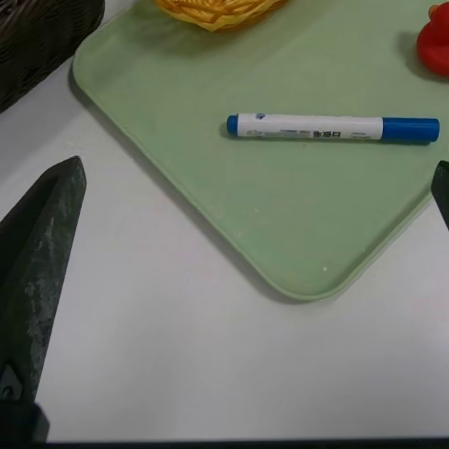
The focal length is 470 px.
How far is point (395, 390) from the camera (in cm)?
27.3
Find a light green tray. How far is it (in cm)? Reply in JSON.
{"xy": [307, 203], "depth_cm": 31.4}
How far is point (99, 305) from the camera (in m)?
0.303
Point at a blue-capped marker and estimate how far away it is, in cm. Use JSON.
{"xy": [246, 125], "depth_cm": 32.2}
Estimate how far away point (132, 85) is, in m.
0.356
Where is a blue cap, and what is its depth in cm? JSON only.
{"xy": [404, 128], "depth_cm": 31.3}
